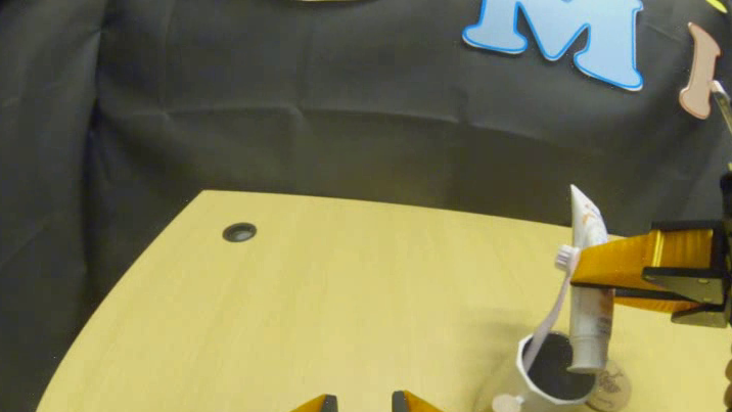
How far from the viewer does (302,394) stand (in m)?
0.276

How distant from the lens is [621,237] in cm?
67.6

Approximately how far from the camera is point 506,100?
0.611 m

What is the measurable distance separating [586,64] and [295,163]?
0.695 meters

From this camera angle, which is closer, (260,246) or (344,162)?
(260,246)

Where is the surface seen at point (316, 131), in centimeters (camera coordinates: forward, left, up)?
(67.0, 10.2, 18.1)

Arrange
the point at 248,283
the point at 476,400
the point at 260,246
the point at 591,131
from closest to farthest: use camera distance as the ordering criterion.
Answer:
the point at 476,400, the point at 248,283, the point at 260,246, the point at 591,131

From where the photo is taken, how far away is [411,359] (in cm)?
33.1

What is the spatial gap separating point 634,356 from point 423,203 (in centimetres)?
53.8

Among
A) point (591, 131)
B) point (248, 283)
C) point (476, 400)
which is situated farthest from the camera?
point (591, 131)

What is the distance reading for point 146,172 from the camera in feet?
2.357

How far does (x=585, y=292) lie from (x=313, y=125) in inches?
23.62

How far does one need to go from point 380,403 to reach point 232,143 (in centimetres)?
65.4

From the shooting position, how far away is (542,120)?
61.4 cm

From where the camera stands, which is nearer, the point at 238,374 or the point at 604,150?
the point at 238,374

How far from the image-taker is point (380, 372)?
31.1 cm

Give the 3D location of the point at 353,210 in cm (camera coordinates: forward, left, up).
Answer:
(66.3, 2.6, -0.9)

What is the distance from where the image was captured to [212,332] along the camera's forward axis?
0.340 metres

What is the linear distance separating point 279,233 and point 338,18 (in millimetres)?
510

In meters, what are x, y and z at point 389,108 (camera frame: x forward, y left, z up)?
(0.644, -0.046, 0.228)

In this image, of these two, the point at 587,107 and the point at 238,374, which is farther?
the point at 587,107

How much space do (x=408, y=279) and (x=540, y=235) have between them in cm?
36.2

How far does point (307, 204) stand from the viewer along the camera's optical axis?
67.2 cm
